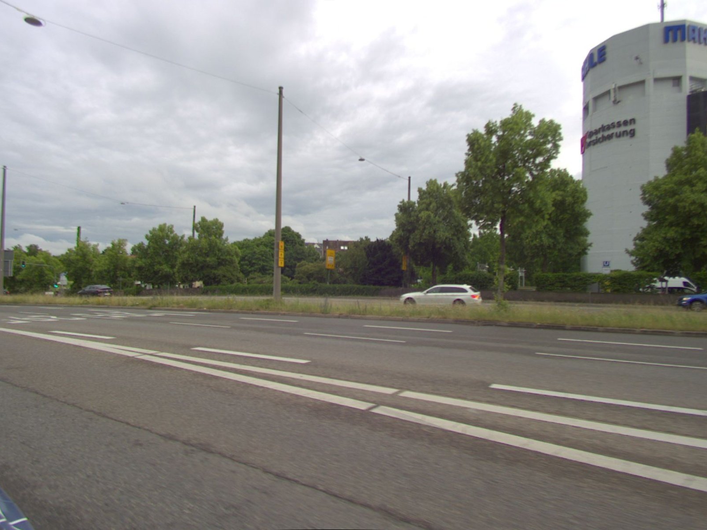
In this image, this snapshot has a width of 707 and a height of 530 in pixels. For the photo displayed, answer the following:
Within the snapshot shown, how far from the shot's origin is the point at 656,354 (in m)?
9.24

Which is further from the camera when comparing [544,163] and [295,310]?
[295,310]

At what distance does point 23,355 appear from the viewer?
825 centimetres

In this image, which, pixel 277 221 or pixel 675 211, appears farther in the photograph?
pixel 675 211

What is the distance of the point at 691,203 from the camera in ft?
107

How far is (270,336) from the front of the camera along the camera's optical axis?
1180 centimetres

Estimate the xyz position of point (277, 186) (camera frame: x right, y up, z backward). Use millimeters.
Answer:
(-4125, 4134, -23724)

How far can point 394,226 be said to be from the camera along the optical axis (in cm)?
4501

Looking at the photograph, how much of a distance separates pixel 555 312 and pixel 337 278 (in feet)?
110

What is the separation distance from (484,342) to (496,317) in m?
6.23

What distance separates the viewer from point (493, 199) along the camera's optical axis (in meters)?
17.5

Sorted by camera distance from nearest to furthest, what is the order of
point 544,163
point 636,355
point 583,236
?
1. point 636,355
2. point 544,163
3. point 583,236

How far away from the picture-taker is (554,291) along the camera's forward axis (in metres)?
36.5

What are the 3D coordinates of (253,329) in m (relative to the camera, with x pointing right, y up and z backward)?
(-3.18, -2.00, -13.91)

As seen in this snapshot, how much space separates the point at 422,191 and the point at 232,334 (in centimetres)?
3388

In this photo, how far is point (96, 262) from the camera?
2808 inches

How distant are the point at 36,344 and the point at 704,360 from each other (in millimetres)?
13985

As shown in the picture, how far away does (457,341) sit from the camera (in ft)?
36.9

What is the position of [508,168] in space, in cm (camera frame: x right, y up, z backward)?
(600, 367, -1741)

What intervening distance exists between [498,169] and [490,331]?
7263 mm

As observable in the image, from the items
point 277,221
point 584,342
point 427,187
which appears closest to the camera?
point 584,342

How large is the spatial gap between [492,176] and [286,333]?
35.6 feet

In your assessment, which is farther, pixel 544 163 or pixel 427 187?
pixel 427 187
